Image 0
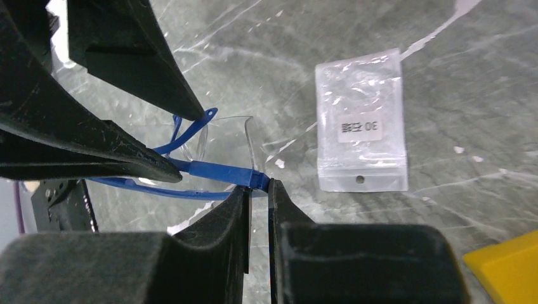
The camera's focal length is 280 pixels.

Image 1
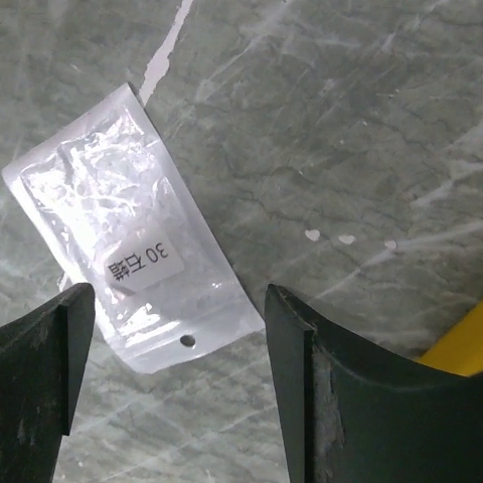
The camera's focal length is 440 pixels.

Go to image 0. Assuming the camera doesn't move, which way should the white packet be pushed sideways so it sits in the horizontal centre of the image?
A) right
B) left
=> B
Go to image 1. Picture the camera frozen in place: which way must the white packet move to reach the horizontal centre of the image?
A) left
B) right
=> B
